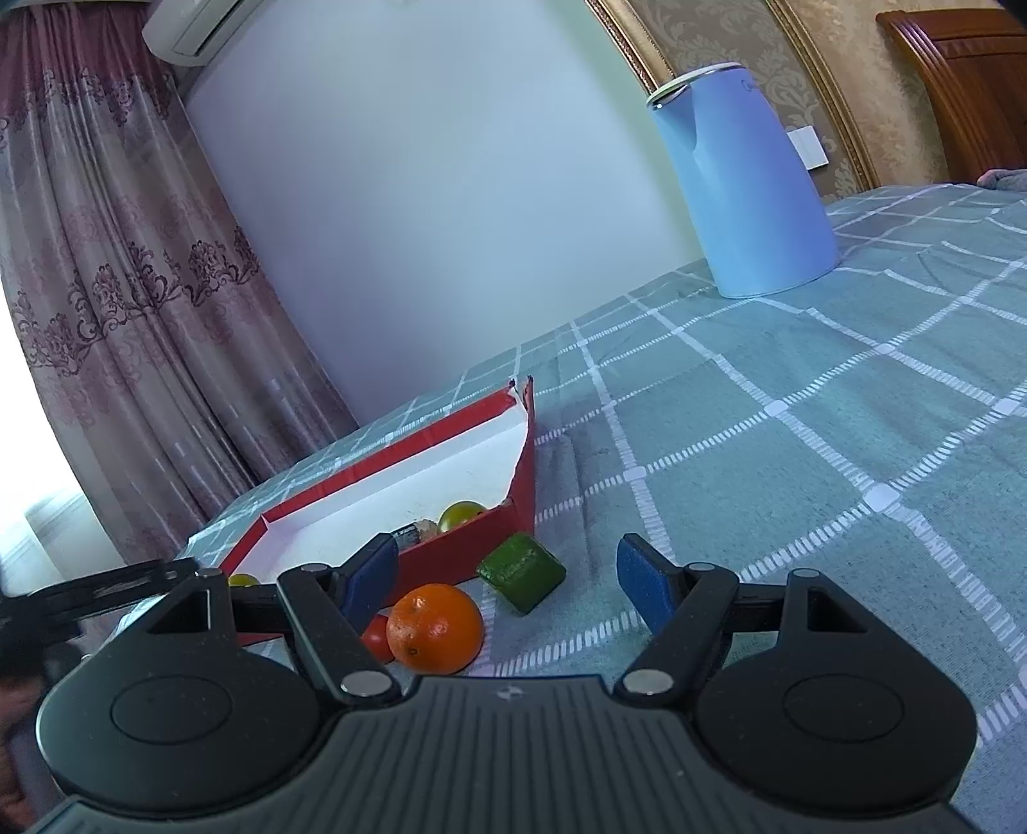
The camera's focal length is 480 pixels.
1. If someone meant to list the light blue kettle and the green chunk from left to right but mistakenly went right to left, which would they name first, the light blue kettle or the green chunk?
the light blue kettle
2. Sweeping a vertical line from the image's left edge toward its right, would it reach the orange at 436,629 before the light blue kettle?
yes
3. Claim one: the light blue kettle is longer than the green chunk. Claim two: the light blue kettle is shorter than the green chunk. Which one can be rejected, claim two or claim one?
claim two
4. Compared with the light blue kettle, is the green chunk the object that calls for a narrower grip from the robot hand?
yes
5. A time-of-flight sensor at the camera times light round trips. Which gives the longer round trip: the light blue kettle or the orange at 436,629?
the light blue kettle
6. Of the light blue kettle and the green chunk, is the green chunk the one that isn't nearer the camera?
no
